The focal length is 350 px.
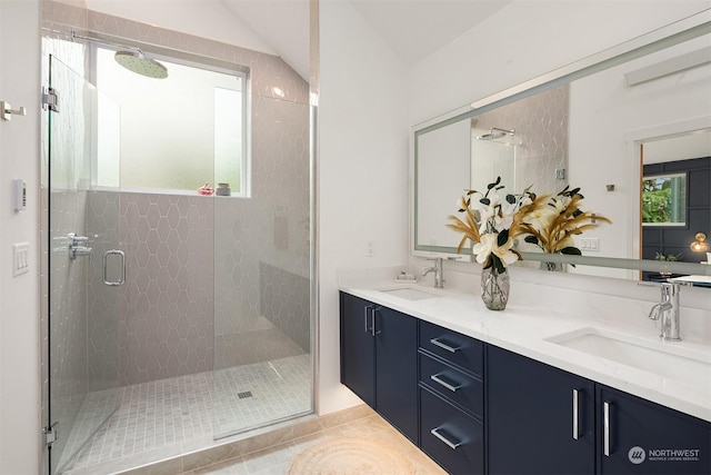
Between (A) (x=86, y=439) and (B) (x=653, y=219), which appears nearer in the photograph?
(B) (x=653, y=219)

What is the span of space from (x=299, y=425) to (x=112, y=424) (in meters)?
1.17

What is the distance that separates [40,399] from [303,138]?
6.33ft

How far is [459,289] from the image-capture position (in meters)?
2.24

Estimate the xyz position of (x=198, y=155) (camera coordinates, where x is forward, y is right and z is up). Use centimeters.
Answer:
(291, -131, 68)

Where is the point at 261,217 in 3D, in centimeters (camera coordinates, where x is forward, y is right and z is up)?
(225, -60, 13)

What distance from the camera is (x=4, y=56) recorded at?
1320mm

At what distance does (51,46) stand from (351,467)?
2599mm

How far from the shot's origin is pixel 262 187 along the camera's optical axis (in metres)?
2.30

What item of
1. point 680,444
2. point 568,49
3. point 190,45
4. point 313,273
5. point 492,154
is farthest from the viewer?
point 190,45

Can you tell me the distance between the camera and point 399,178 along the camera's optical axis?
2586 mm

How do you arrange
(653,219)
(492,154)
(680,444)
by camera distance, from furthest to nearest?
(492,154) → (653,219) → (680,444)

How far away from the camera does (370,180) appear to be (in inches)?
97.2

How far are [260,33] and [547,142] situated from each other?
8.06ft

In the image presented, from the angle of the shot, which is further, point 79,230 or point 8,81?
point 79,230

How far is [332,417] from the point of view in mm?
2322

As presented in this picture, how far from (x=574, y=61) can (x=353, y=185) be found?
1.37 meters

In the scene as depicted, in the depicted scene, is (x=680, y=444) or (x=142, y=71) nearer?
(x=680, y=444)

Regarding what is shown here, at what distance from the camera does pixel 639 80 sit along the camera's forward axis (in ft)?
4.45

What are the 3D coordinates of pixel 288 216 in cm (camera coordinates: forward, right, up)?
(232, -45, 14)

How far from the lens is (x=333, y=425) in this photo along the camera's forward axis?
7.58 ft

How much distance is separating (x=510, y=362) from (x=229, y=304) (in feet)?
5.49

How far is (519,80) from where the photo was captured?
6.02 ft
